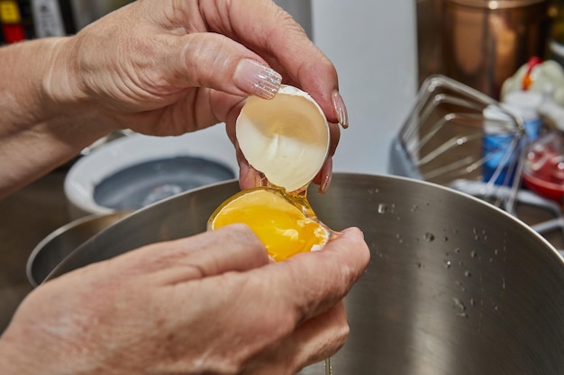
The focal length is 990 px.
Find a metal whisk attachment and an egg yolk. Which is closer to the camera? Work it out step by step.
Metal whisk attachment: at (461, 141), depth ≈ 73.3 cm
Egg yolk: at (273, 220), depth ≈ 40.8 cm
Compare the depths: 40.8 < 73.3
Answer: egg yolk
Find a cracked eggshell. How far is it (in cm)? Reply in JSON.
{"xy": [284, 137], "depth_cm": 44.8}
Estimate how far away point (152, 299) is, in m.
0.34
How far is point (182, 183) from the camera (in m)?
0.74
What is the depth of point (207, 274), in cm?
35.3
